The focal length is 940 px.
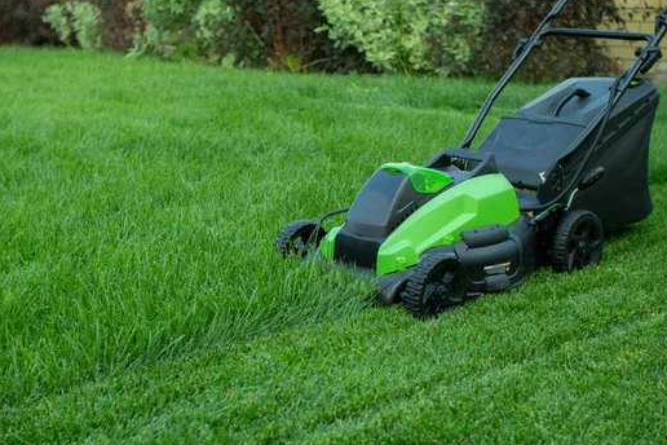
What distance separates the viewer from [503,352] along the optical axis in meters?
2.83

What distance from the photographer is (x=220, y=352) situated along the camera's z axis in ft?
9.38

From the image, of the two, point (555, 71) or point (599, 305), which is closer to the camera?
point (599, 305)

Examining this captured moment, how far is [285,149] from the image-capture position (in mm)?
5481

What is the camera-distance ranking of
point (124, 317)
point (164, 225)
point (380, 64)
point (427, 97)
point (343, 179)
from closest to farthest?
point (124, 317) < point (164, 225) < point (343, 179) < point (427, 97) < point (380, 64)

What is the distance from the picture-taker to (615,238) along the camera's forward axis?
4169mm

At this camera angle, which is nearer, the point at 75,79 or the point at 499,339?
the point at 499,339

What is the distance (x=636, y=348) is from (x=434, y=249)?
29.8 inches

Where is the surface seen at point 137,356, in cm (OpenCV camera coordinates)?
(-59, 40, 282)

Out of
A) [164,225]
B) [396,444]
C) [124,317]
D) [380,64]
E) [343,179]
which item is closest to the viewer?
[396,444]

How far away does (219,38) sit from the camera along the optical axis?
10.1 metres

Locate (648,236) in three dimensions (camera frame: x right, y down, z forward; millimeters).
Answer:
(1387, 60, 4147)

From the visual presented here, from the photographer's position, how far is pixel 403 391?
2589mm

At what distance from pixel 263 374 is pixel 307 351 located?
0.22 meters

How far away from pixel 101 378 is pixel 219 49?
26.2ft

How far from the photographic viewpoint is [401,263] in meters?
3.20

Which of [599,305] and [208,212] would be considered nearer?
[599,305]

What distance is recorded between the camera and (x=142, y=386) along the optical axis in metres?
2.62

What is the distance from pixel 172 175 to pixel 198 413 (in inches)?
101

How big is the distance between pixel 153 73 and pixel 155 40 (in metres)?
2.07

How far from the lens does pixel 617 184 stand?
3951 mm

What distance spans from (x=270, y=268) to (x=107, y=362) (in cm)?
78

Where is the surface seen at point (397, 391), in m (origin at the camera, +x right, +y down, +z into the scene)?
(0.18, 0.46, 2.58)
